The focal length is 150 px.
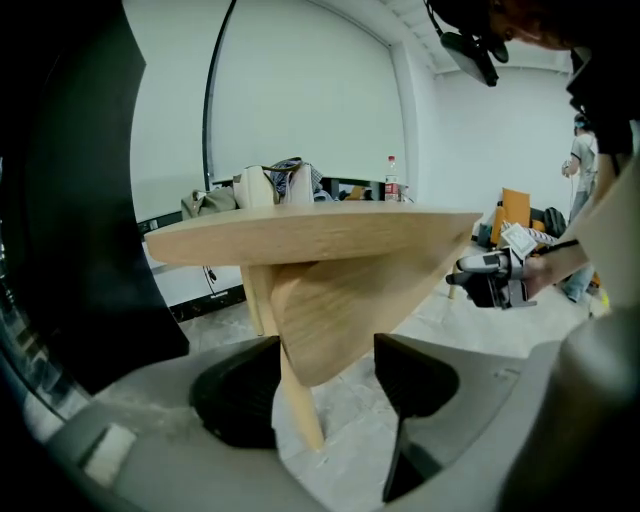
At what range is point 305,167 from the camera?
599 mm

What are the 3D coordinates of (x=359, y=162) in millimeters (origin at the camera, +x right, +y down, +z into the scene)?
(287, -772, 1067)

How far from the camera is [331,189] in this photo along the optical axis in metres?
1.06

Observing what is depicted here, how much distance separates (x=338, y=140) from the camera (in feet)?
3.04

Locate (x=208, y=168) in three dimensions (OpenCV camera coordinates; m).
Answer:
(-0.638, -0.501, 0.639)

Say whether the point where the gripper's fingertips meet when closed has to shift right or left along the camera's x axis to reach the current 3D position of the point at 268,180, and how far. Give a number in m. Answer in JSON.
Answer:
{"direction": "left", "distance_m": 0.266}

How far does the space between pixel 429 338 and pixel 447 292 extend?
0.38 meters

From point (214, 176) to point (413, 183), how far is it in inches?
66.41

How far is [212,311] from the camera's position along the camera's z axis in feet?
2.05

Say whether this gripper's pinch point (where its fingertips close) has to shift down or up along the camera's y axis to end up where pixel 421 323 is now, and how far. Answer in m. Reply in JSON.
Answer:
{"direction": "down", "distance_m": 0.208}

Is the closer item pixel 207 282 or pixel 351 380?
pixel 351 380

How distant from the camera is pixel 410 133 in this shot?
1.14 meters

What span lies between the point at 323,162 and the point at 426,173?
3.967 feet

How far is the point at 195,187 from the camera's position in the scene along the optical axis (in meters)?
0.58

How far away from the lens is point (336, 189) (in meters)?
1.07

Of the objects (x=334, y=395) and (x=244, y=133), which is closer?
(x=334, y=395)

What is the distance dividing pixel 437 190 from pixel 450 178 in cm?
36.6

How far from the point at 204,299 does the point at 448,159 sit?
9.428 feet

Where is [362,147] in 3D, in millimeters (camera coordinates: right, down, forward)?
(313, -898, 1031)

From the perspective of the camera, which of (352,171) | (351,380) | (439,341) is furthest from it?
(352,171)

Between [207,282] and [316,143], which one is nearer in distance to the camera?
[207,282]

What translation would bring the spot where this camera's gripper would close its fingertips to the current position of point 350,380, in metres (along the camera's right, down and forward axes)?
(0.067, 0.286, 0.238)

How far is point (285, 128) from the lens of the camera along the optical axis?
74.4 cm

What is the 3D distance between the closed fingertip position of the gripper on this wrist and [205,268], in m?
0.68

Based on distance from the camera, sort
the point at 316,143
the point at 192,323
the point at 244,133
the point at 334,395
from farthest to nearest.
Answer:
the point at 316,143
the point at 244,133
the point at 192,323
the point at 334,395

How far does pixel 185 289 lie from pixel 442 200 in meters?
2.62

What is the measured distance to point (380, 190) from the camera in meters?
1.55
